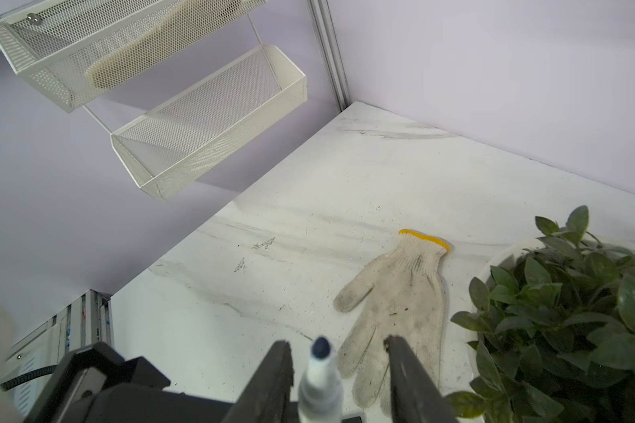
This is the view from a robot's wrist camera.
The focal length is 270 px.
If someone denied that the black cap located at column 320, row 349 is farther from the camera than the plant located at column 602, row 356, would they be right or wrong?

Right.

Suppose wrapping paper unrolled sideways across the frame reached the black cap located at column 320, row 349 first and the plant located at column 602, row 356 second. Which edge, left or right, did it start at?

Left.

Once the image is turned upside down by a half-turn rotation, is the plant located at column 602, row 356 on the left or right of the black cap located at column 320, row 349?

Left.

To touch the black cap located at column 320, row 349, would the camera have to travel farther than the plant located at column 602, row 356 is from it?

No.

